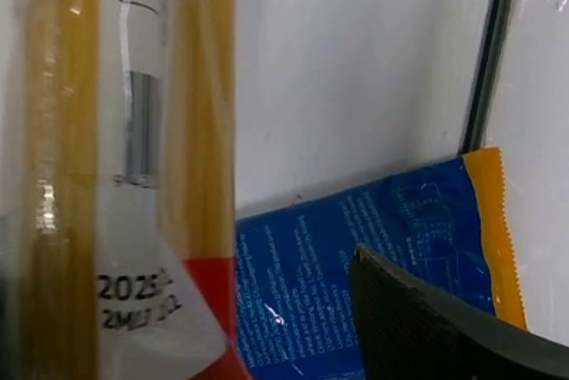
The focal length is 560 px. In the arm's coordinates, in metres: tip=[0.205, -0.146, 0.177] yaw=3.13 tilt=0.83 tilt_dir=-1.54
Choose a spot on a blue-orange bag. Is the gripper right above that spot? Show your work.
Blue-orange bag: at (306, 296)
Where the gripper would land: (183, 255)
Offset right in the image: about 0.047 m
Offset up in the image: about -0.038 m
Image right, in the arm's axes = (cos(yaw), sin(yaw)) = (cos(3.13), sin(3.13)) = (-1.000, 0.012)
Image up, in the arm's axes = (-sin(yaw), cos(yaw)) = (-0.012, -1.000)
Move = offset right * image right + offset up * image up = 0.047 * (-1.000, 0.012) + (-0.038) * (-0.012, -1.000) = (-0.047, 0.039) m
Target = tip + move = (0.205, -0.146) + (-0.047, 0.039) = (0.158, -0.107) m
Distance to move = sqrt((-0.047)^2 + 0.039^2) = 0.061 m
Lined up (within 0.02 m)? 0.061 >= 0.02, so no
